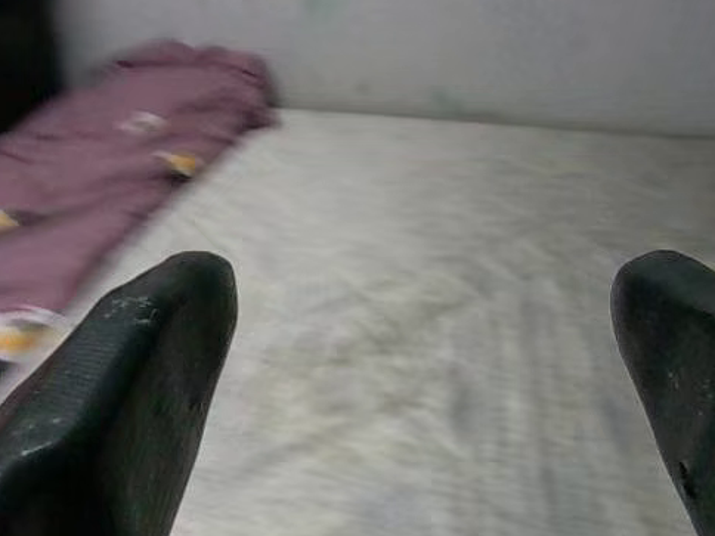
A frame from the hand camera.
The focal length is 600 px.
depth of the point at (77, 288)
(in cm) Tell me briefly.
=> Close to 77.4 cm.
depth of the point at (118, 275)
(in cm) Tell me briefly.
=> Around 81.2 cm.
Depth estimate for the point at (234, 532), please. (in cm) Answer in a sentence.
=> I'd estimate 48.5 cm.
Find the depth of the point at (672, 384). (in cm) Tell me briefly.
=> Close to 8.2 cm.
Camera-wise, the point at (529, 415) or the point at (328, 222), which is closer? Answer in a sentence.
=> The point at (529, 415) sits closer.
